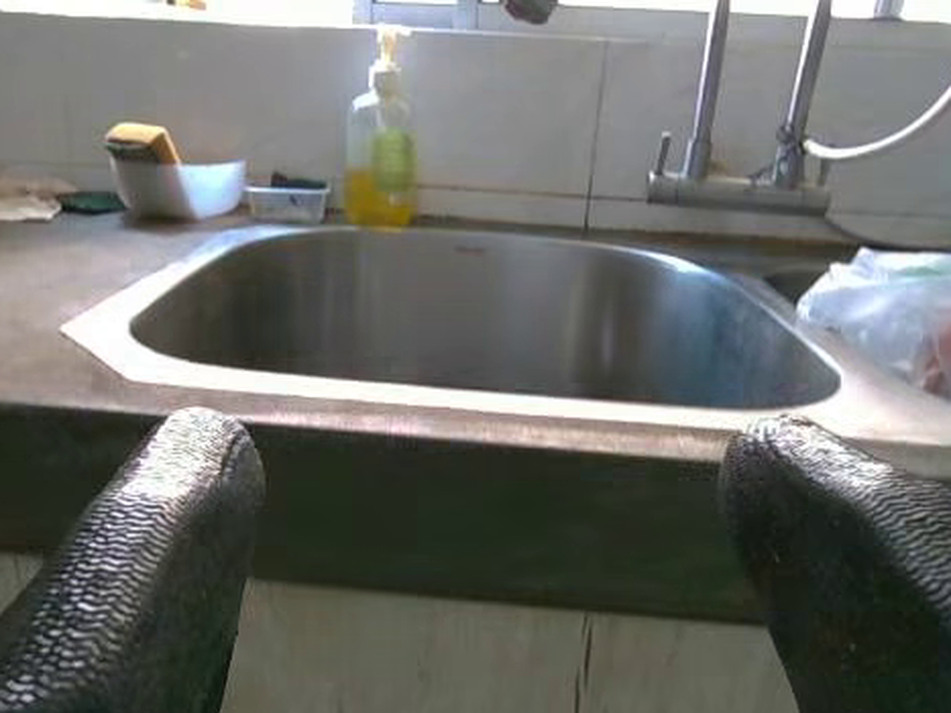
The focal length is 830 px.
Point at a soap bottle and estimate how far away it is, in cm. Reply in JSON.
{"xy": [379, 139], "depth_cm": 80.4}
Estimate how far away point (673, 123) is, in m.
0.839
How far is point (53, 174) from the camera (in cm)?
91.7
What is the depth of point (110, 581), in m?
0.065
